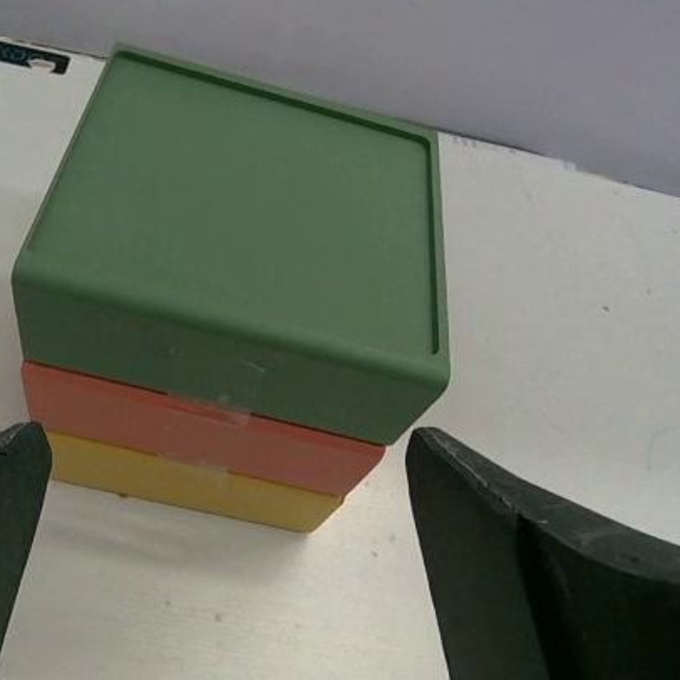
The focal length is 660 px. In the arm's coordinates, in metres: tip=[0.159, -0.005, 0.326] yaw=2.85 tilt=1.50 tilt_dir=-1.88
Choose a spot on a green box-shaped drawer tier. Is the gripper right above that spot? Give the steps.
Green box-shaped drawer tier: at (233, 248)
Spot straight below the gripper: (117, 678)
Offset right in the image ~ 0.020 m
Offset up in the image ~ 0.154 m
Image right, in the arm's axes = (cos(yaw), sin(yaw)) = (cos(2.85), sin(2.85)) = (-0.958, 0.287)
Image up, in the arm's axes = (-sin(yaw), cos(yaw)) = (-0.287, -0.958)
Move = offset right * image right + offset up * image up = 0.020 * (-0.958, 0.287) + 0.154 * (-0.287, -0.958) = (-0.063, -0.142) m
Target = tip + move = (0.159, -0.005) + (-0.063, -0.142) = (0.096, -0.147) m
Distance to move = sqrt((-0.063)**2 + (-0.142)**2) = 0.155 m
Lined up (within 0.02 m)? 0.155 >= 0.02, so no
